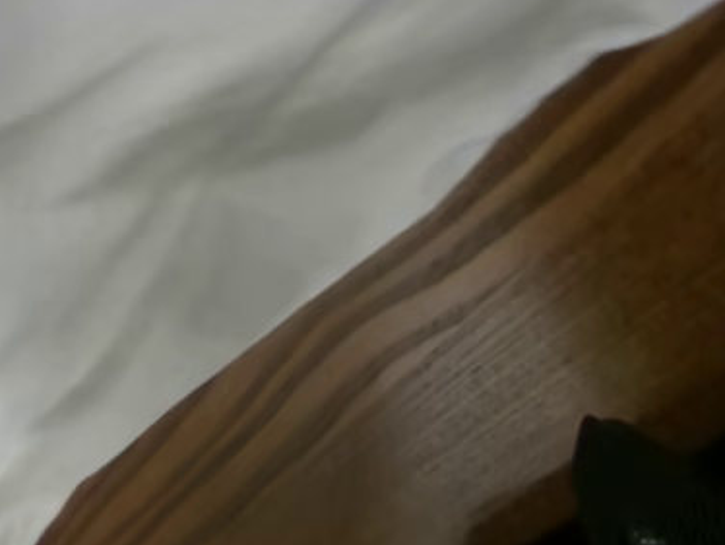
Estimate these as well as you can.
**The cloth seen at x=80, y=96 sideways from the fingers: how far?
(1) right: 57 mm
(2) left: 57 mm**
2

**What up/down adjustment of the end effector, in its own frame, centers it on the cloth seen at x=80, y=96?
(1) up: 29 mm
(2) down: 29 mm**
1

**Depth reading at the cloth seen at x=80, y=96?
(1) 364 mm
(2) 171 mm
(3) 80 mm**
2

